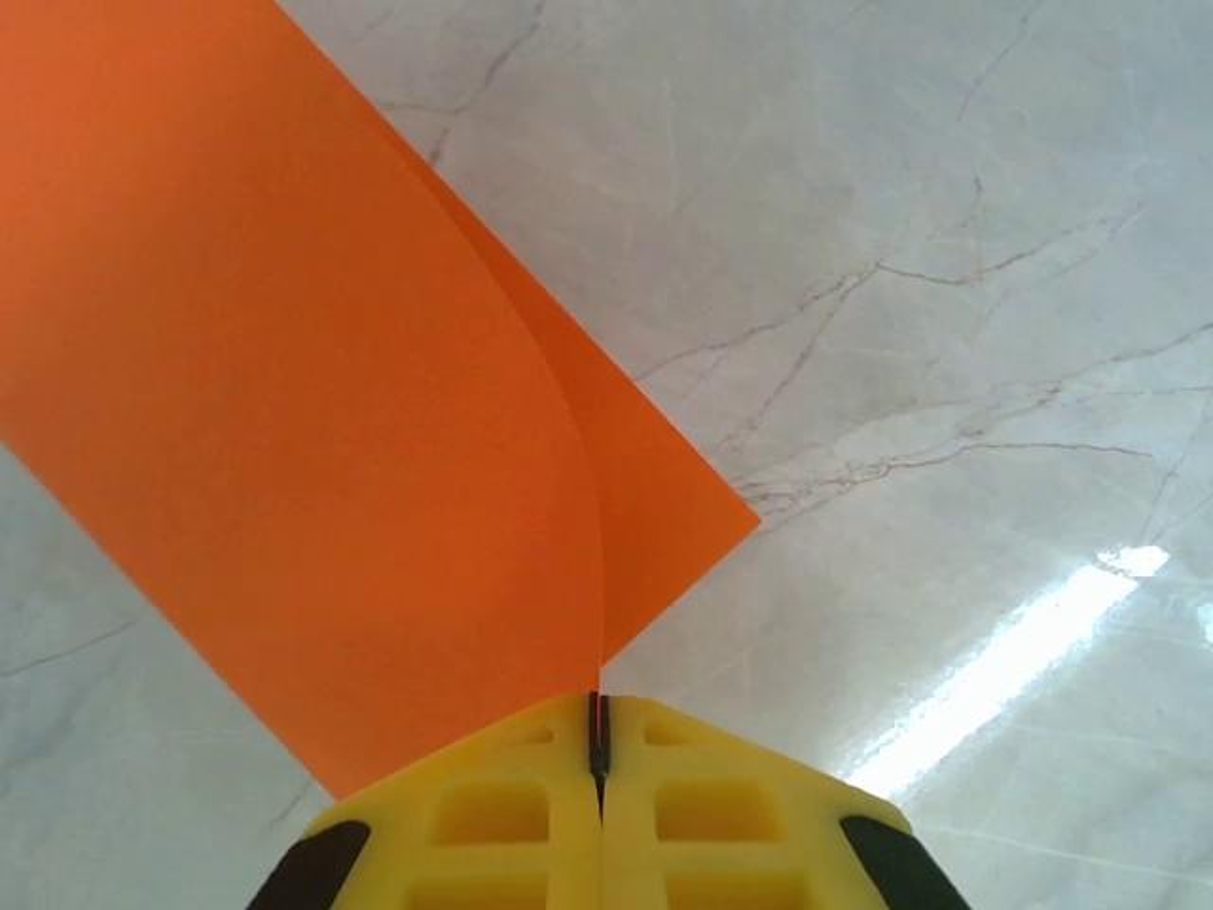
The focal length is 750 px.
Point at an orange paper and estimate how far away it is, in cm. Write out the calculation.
Location: (326, 421)
Edges: (94, 537), (455, 199)
Apparent span = √((455 − 94)² + (537 − 199)²) = 495 px
Real span ≈ 9.8 cm
Depth = focal length × real span / apparent span = 750 × 9.8 / 495 = 14.8 cm
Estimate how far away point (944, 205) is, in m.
0.137
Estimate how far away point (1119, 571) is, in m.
0.130
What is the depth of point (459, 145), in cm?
14.8
